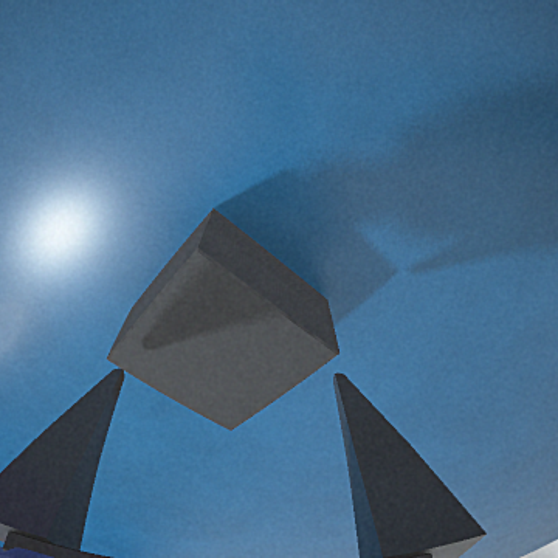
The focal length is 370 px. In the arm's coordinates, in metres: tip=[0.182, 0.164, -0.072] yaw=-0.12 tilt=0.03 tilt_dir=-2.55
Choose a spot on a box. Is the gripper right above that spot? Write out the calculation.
Box: pixel (225, 327)
Spot straight below the gripper: (228, 358)
Error right in the picture ≈ -0.001 m
Error up in the picture ≈ 0.014 m
Picture right, in the arm's axes = (cos(yaw), sin(yaw)) = (cos(-0.12), sin(-0.12)) = (0.993, -0.120)
Picture up, in the arm's axes = (-sin(yaw), cos(yaw)) = (0.120, 0.993)
Move = error right · picture right + error up · picture up = -0.001 · (0.993, -0.120) + 0.014 · (0.120, 0.993) = (0.001, 0.014) m
Target = tip + move = (0.182, 0.164) + (0.001, 0.014) = (0.183, 0.178) m
Length of the move = √(0.001² + 0.014²) = 0.014 m
Lined up (within 0.02 m)? 0.014 < 0.02, so yes
